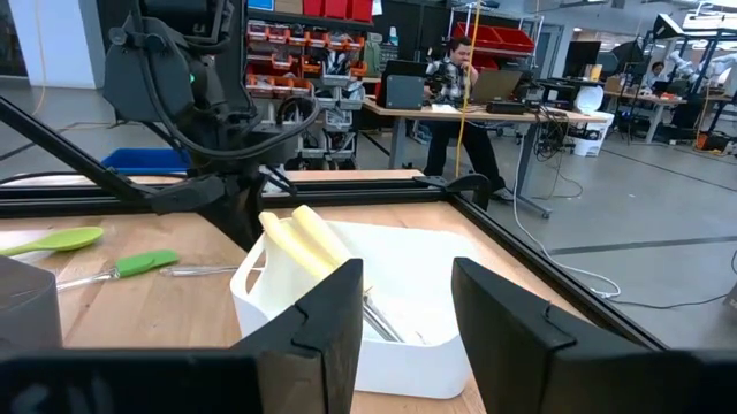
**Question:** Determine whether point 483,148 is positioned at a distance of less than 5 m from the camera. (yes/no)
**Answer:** yes

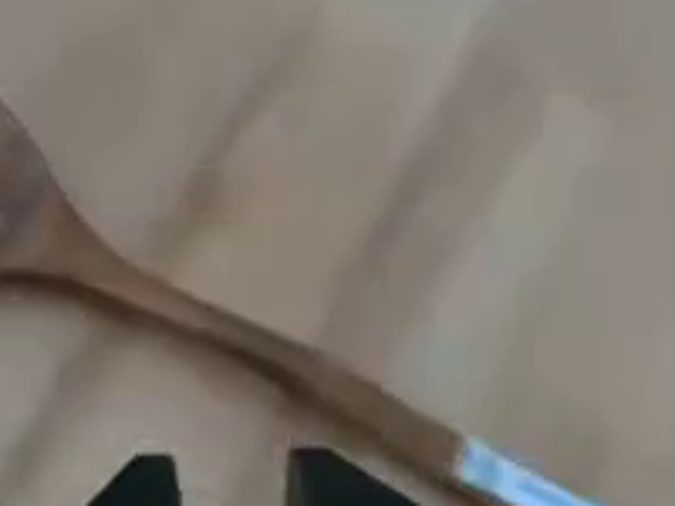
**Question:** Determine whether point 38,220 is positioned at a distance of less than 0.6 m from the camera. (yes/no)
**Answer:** yes

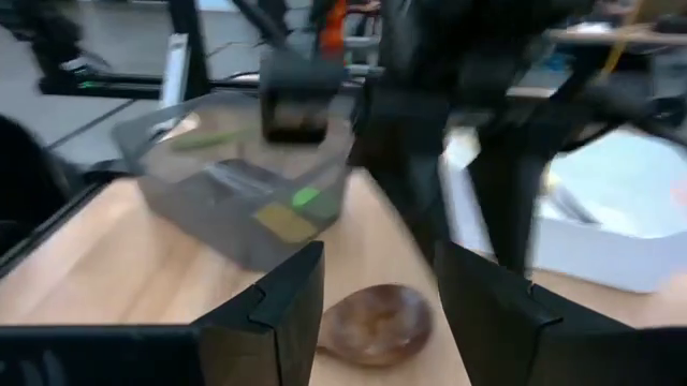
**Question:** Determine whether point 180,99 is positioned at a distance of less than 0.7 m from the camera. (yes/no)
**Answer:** yes

